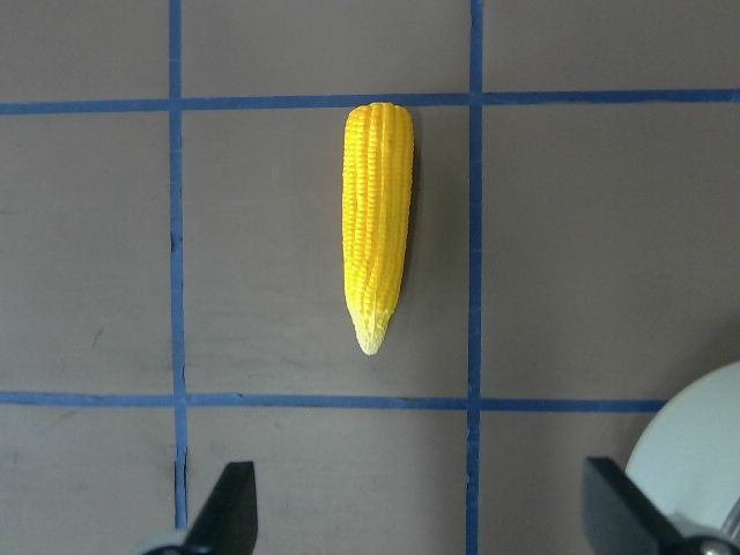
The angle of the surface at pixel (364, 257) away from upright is 80°.
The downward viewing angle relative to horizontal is 85°.
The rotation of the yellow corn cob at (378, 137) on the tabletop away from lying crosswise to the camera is 90°.
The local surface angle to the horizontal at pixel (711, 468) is 84°.
